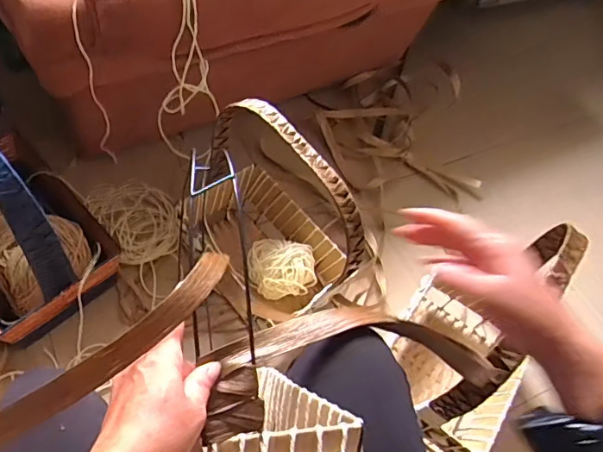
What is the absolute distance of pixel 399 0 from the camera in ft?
4.32

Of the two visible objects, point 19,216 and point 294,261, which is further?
point 294,261

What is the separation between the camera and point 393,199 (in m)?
1.38

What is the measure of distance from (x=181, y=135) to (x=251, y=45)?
0.40 m

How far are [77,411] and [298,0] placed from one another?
0.83 metres

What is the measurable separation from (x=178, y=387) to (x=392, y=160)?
1171 millimetres

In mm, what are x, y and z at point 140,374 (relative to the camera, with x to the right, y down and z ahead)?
(-114, 106, 329)

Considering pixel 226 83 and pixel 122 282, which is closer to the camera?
pixel 122 282

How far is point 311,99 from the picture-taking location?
152.5cm

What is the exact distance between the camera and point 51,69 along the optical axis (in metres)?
0.83

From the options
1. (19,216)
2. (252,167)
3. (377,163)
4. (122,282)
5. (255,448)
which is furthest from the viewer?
(377,163)

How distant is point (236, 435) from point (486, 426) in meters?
0.72

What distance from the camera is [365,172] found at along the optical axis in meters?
1.41

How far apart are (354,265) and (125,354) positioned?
547mm

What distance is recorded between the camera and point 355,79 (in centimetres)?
155.1

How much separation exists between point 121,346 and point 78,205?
2.409ft

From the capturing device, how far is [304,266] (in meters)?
1.03

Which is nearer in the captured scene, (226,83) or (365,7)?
(365,7)

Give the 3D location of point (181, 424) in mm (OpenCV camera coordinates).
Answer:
(-80, 133, 313)

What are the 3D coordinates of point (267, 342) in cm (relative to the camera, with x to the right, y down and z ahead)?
(-3.0, 10.1, 41.5)

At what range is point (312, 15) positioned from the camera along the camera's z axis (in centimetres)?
102.9

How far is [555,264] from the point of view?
2.622 ft

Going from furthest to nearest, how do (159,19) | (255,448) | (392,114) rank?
(392,114)
(159,19)
(255,448)
